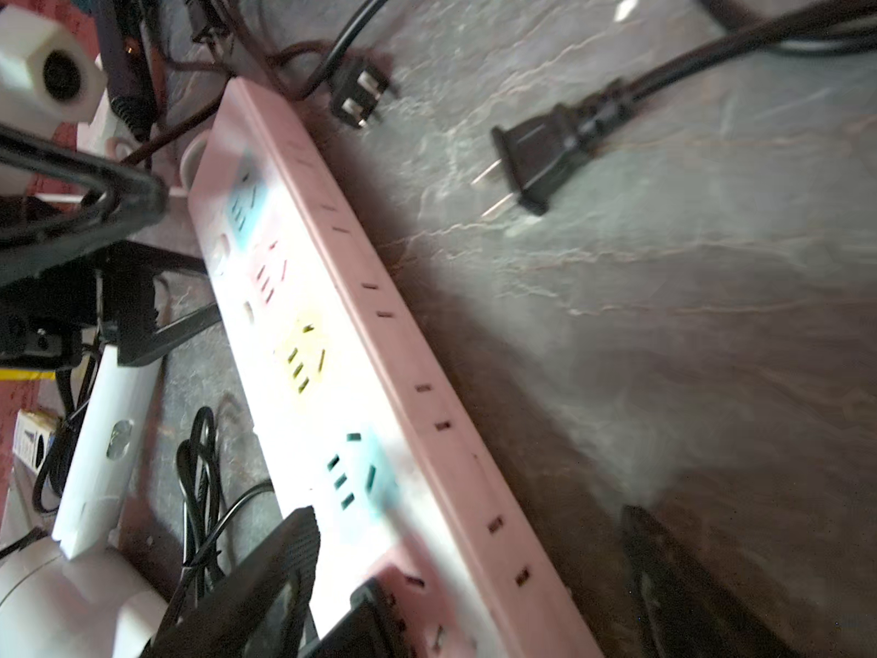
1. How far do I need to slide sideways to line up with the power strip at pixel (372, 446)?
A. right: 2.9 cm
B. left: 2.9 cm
B.
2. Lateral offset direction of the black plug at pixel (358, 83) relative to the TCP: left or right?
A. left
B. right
A.
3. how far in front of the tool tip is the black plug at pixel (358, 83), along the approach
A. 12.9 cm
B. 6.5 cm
A.
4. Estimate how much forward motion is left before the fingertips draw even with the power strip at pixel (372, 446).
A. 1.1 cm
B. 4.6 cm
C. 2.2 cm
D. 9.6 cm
C.
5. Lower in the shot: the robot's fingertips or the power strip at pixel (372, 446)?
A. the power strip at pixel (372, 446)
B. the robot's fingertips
B.
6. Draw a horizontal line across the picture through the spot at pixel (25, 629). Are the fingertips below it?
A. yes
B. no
B.
